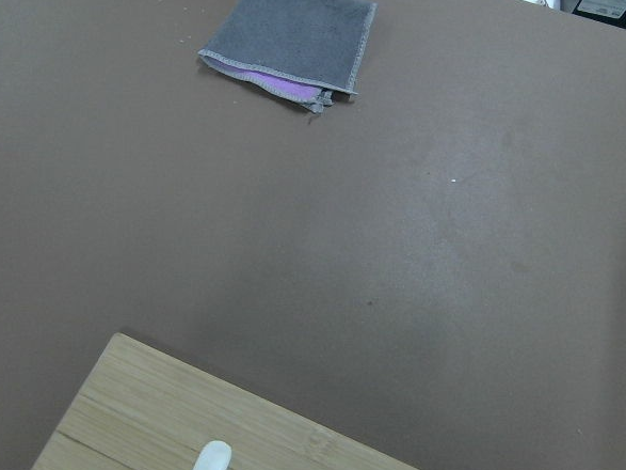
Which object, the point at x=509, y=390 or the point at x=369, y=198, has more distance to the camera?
The point at x=369, y=198
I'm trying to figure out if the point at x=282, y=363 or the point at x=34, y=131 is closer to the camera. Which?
The point at x=282, y=363
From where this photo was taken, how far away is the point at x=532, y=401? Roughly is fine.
About 0.32 meters
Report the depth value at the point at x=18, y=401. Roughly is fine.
About 0.31 meters
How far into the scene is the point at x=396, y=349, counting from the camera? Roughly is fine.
About 0.33 meters
